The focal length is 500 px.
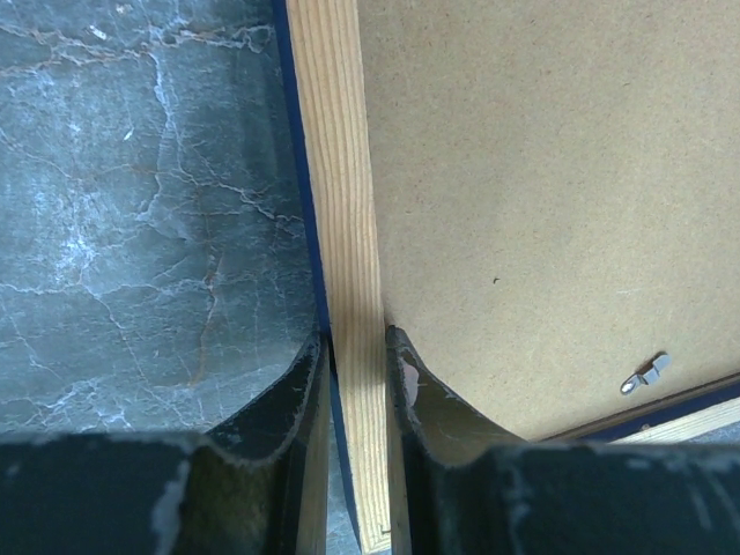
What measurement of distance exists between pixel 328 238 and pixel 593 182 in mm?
86

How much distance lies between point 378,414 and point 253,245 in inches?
2.52

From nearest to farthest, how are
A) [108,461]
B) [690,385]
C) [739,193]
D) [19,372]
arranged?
[108,461] → [19,372] → [739,193] → [690,385]

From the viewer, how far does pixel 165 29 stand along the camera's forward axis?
111 millimetres

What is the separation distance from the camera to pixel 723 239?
0.181 m

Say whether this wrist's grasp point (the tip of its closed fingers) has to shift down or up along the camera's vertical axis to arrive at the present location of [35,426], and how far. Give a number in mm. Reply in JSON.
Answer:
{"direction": "down", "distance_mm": 23}

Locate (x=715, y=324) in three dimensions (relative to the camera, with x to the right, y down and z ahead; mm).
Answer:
(138, 19, 199)

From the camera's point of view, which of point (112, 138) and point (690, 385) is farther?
point (690, 385)

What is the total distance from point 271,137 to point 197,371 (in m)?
0.072

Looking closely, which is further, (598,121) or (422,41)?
(598,121)

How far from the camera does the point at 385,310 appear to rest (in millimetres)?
152

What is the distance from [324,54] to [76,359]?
103 millimetres

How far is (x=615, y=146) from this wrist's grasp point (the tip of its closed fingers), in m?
0.098

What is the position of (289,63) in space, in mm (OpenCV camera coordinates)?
(-19, -50, 115)

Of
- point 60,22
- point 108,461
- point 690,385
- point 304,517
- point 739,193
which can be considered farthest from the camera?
point 690,385

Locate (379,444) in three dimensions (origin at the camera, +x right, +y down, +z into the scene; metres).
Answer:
(0.003, 0.053, 0.159)

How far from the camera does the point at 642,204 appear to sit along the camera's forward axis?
163mm

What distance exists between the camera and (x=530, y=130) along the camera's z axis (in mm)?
142

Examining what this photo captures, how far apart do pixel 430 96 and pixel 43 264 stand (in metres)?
0.106

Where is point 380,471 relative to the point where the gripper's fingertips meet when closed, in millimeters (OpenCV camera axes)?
(7, 44, 14)

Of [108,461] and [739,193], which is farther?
[739,193]

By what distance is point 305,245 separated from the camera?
0.142m

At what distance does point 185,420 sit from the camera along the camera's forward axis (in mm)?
153

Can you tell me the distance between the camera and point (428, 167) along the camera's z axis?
0.138 metres

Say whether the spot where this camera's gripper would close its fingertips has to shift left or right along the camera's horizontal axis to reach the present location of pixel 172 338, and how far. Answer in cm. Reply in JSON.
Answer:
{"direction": "left", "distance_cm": 5.3}

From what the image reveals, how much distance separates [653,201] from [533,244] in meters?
0.045

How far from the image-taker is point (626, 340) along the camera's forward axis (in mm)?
188
